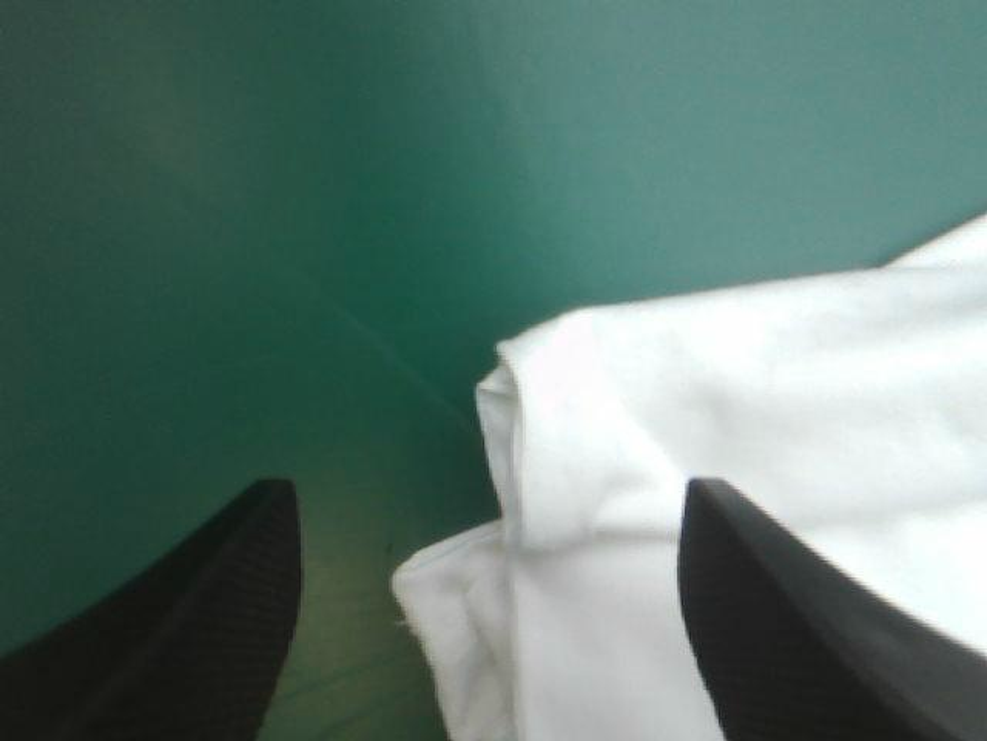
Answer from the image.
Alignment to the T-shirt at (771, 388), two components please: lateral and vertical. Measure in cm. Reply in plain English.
The offset is 6.0 cm right and 0.3 cm up.
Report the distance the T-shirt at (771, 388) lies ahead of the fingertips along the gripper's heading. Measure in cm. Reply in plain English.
4.7 cm in the pointing direction.
